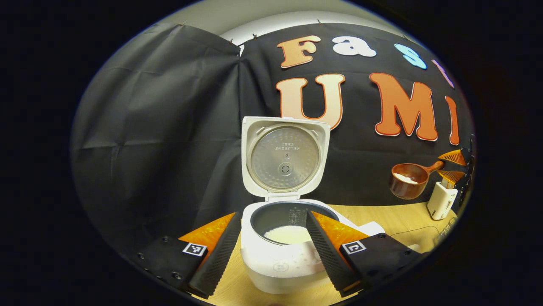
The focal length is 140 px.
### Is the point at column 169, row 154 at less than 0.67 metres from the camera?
Yes.

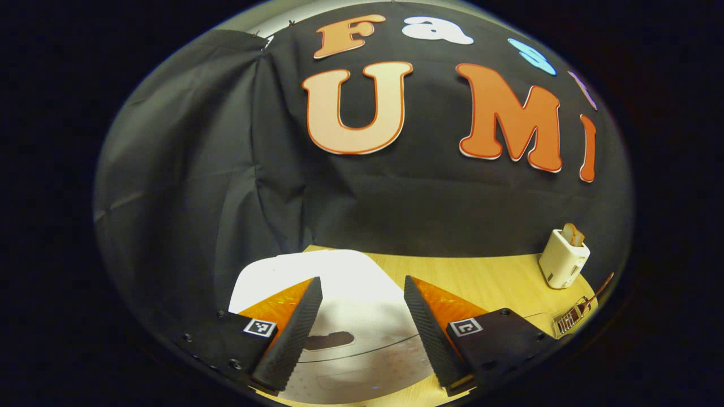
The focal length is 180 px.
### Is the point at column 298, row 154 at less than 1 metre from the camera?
Yes.

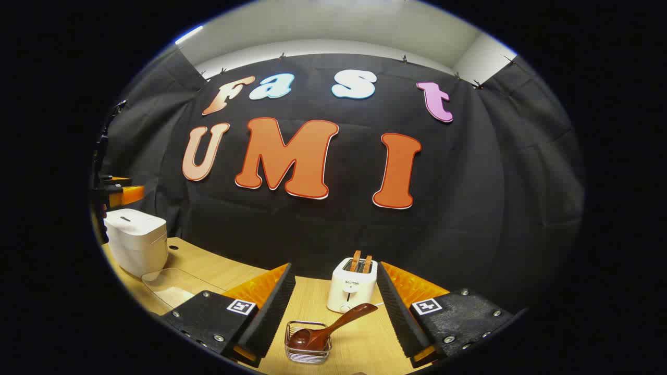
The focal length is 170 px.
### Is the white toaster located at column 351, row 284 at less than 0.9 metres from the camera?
Yes.

